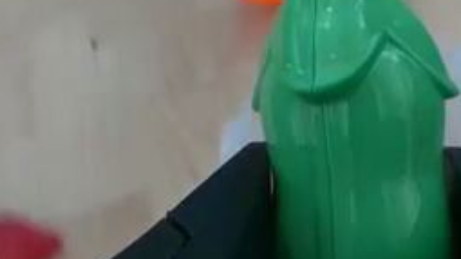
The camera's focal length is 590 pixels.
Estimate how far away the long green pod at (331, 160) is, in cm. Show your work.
Real span ≈ 2.6 cm
Edge pixels: (270, 160), (443, 160)
Span in the image = 443 − 270 = 173 px
Distance = focal length × real span ÷ span in the image = 590 × 2.6 ÷ 173 = 8.9 cm
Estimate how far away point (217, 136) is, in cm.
27.4
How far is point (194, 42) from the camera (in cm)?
30.4
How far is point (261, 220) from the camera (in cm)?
8.3
